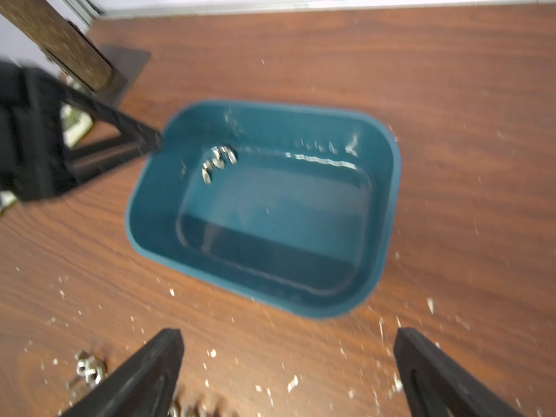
1. Need the closer of point (96, 212) and point (330, 366) to the camera.
point (330, 366)
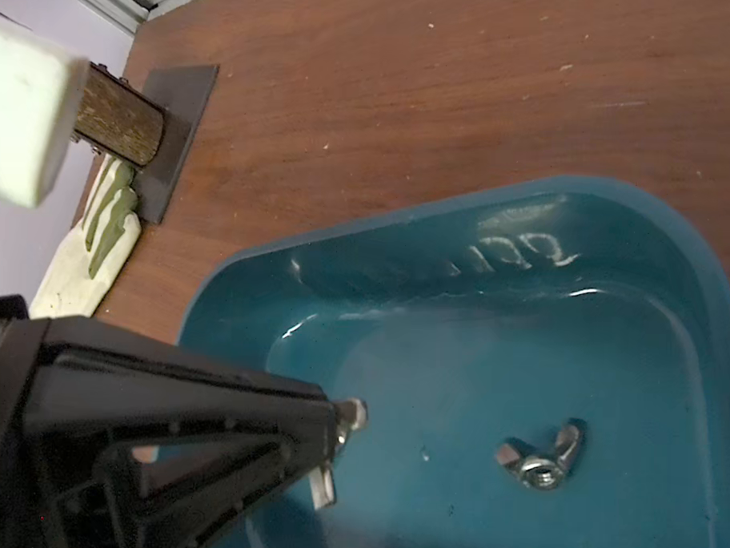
2. Need the closer of point (307, 62) and point (133, 286) to the camera.
point (307, 62)
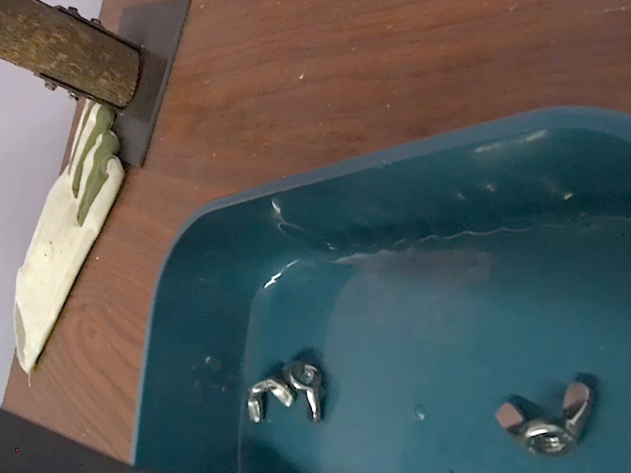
3. Need the closer of point (251, 108) and point (495, 421) to the camera.
point (495, 421)
